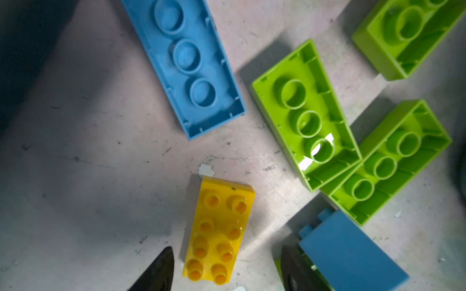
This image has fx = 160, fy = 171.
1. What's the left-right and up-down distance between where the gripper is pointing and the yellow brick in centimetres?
left 0.3, up 1.2
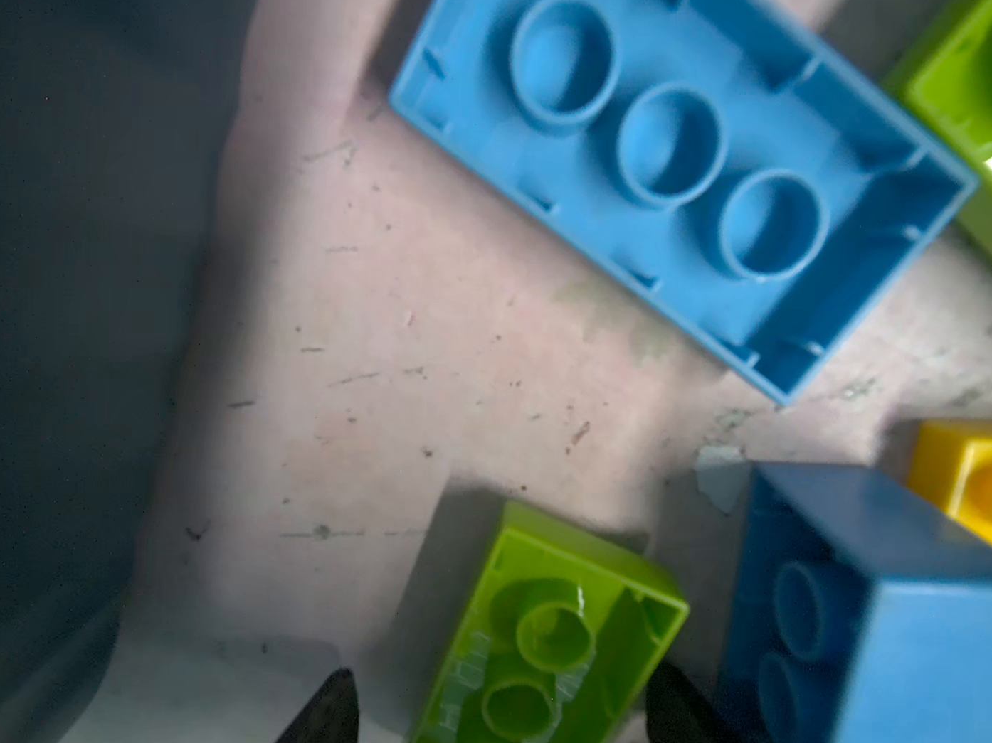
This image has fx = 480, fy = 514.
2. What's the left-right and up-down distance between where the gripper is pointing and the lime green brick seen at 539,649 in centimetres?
right 0.7, up 1.4
